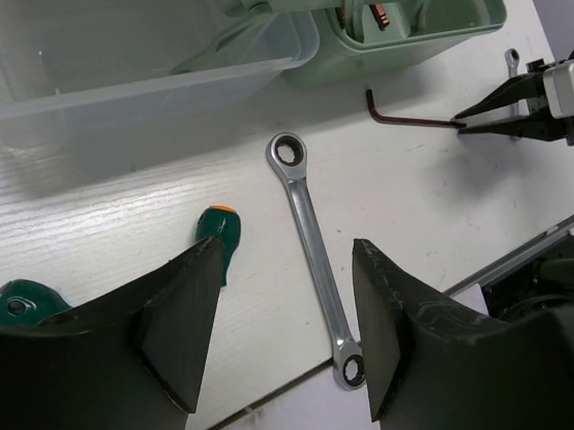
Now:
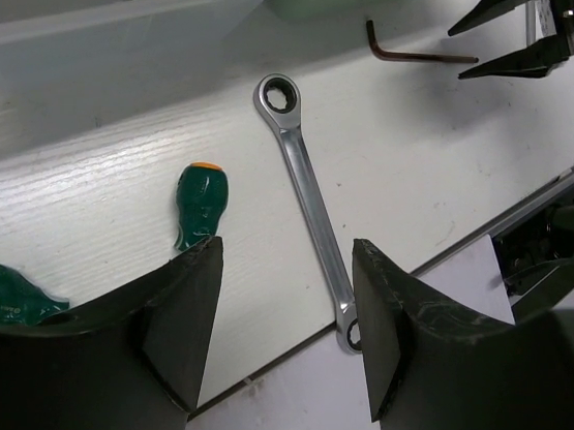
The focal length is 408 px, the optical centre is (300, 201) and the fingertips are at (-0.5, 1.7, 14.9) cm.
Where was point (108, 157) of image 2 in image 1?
[139, 198]
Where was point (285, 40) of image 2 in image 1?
[295, 105]
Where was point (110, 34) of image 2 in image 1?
[153, 99]
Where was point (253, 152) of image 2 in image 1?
[264, 198]
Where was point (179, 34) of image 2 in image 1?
[207, 99]
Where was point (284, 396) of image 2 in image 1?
[282, 426]
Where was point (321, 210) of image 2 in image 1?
[322, 253]
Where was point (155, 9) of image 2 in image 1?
[191, 82]
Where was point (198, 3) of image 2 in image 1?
[226, 78]
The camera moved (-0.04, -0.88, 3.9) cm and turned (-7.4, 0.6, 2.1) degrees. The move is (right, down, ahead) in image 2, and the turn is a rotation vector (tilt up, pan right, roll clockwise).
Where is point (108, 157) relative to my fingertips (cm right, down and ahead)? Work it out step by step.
Match in image 1: (139, 198)
Lens distortion: small
With the camera's turn undone = (139, 198) rotated by (7.4, -0.6, -2.1) degrees = (132, 151)
Disparity in x = 132 - 108 = 24 px
Pixels from centre = 132 - 300 = -168 px
Depth = (focal length · move right - pixels from centre · move ahead) / disparity = (408 · (-0.04) - (-168) · 3.9) / 24 = (-16.32 - (-655.2)) / 24 = 638.88 / 24 = 26.6 cm
Right of the camera ≈ -12.7 cm
Down from the camera ≈ -2.9 cm
From the fingertips = (right, down, depth) - fingertips = (-12.7, -2.9, 26.6) - (-0.5, 1.7, 14.9) = (-12.2, -4.6, 11.7) cm
Is that point where the fingertips would close? no
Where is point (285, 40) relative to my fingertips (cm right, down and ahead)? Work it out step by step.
Match in image 1: (295, 105)
Lens distortion: small
With the camera's turn undone = (295, 105) rotated by (7.4, -0.6, -2.1) degrees = (286, 48)
Disparity in y = 48 - 40 = 8 px, too small to triangulate
Depth by eye ≈ 33.3 cm
Right of the camera = (x - centre x) · depth / focal length = (285 - 300) · 33.3 / 408 = -1.2 cm
Down from the camera = (y - centre y) · depth / focal length = (40 - 201) · 33.3 / 408 = -13.1 cm
From the fingertips = (right, down, depth) - fingertips = (-1.2, -13.1, 33.3) - (-0.5, 1.7, 14.9) = (-0.7, -14.8, 18.4) cm
Is that point where the fingertips would close? no
